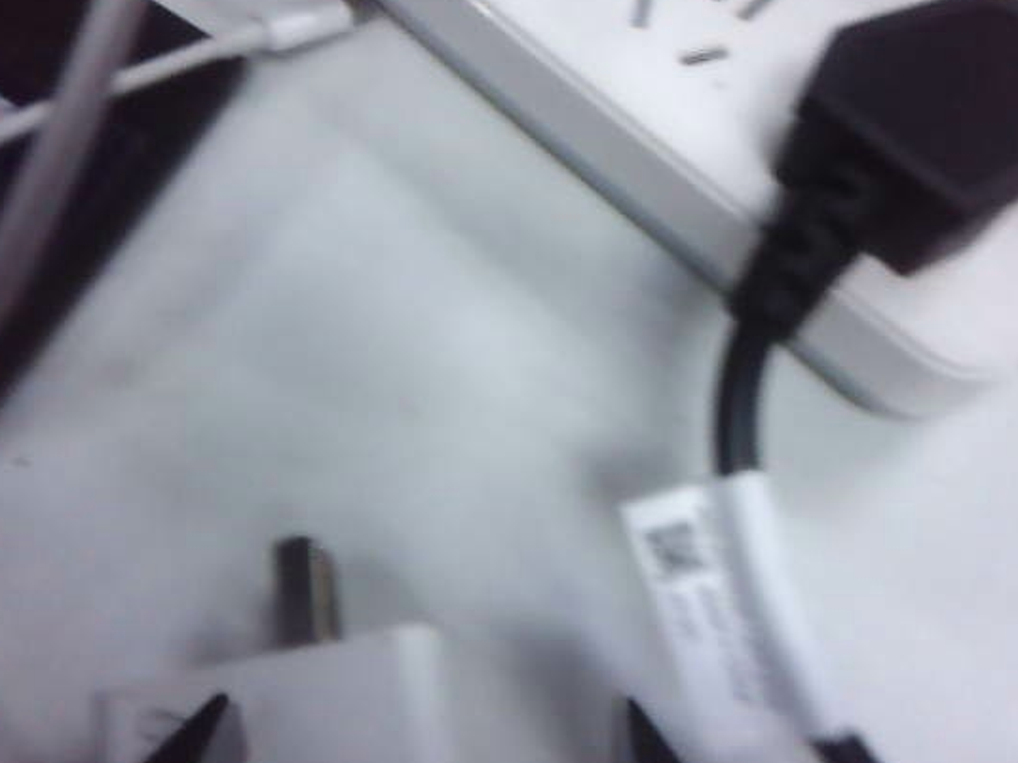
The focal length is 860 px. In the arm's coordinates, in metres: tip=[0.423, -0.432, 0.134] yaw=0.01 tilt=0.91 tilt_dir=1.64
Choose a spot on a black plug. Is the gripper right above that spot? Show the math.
Black plug: pixel (916, 130)
Where the gripper would land: (432, 715)
Offset right in the picture ≈ 0.061 m
Offset up in the picture ≈ 0.071 m
Picture right, in the arm's axes = (cos(yaw), sin(yaw)) = (cos(0.01), sin(0.01)) = (1.000, 0.010)
Picture up, in the arm's axes = (-sin(yaw), cos(yaw)) = (-0.010, 1.000)
Move = offset right × picture right + offset up × picture up = 0.061 × (1.000, 0.010) + 0.071 × (-0.010, 1.000) = (0.060, 0.072) m
Target = tip + move = (0.423, -0.432) + (0.060, 0.072) = (0.483, -0.360) m
Distance to move = √(0.060² + 0.072²) = 0.094 m
Lined up (within 0.02 m)? 0.094 ≥ 0.02, so no
